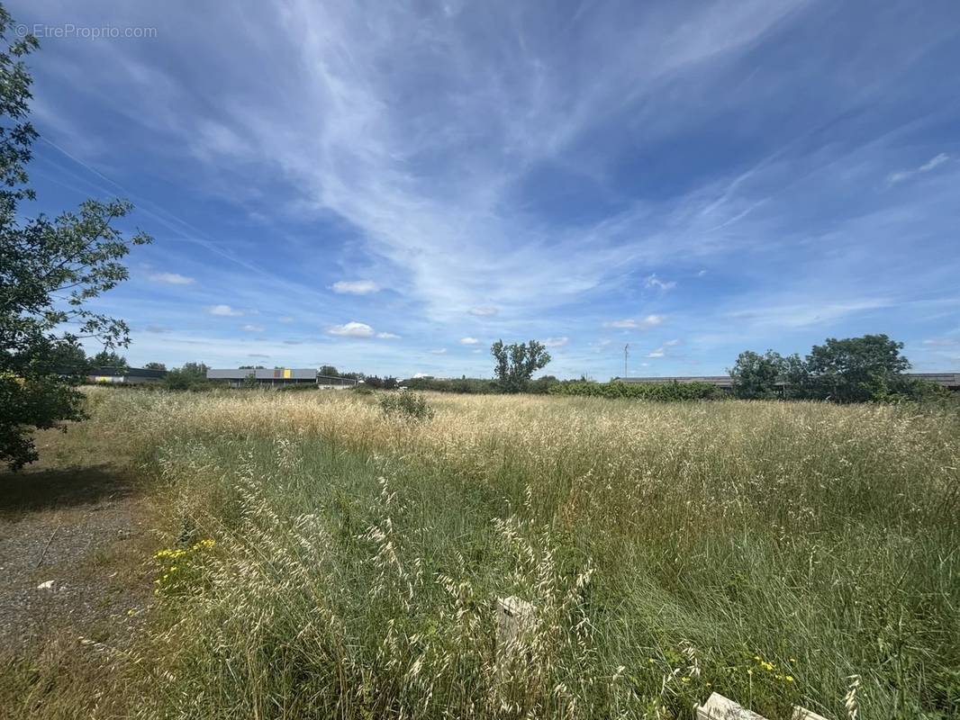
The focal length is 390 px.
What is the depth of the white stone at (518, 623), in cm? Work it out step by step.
Opposite edges: (508, 596), (508, 645)
Real size ~ 26.1 cm
Apparent size = 645 - 596 = 49 px
Depth = focal length * real size / apparent size = 390 * 26.1 / 49 = 207.7 cm
